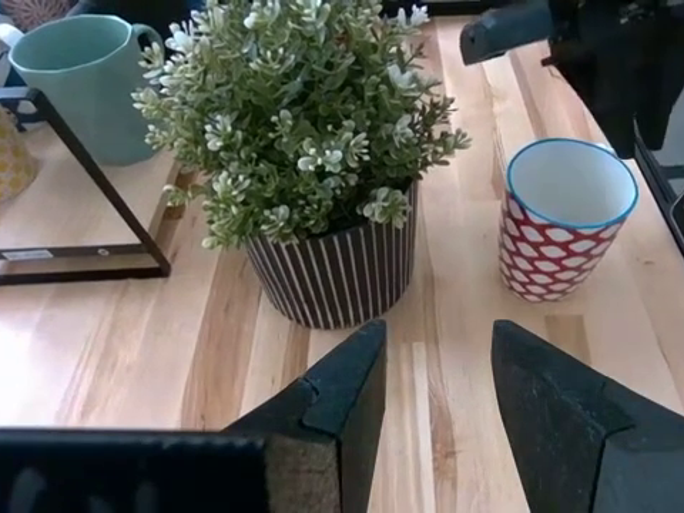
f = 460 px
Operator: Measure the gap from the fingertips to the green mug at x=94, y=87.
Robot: ~376 mm
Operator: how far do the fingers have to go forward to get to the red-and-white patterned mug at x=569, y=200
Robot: ~243 mm
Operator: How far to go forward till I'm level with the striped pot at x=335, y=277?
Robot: ~182 mm
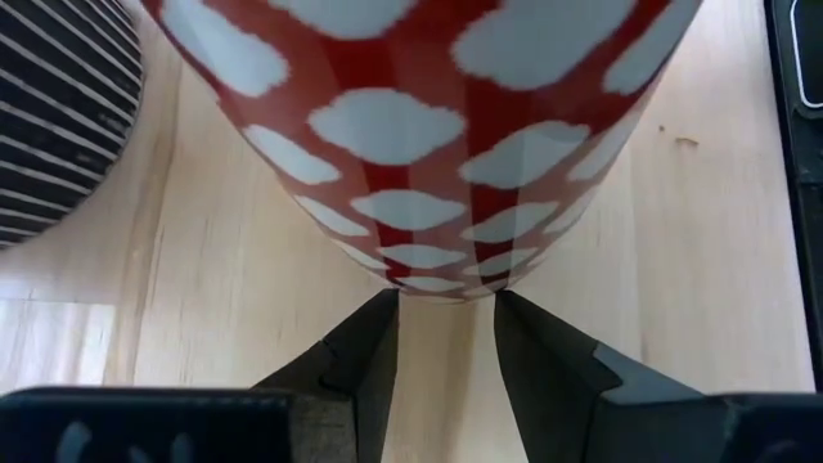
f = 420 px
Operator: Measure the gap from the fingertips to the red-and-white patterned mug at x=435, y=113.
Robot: ~72 mm
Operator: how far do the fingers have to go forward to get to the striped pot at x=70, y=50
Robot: ~34 mm
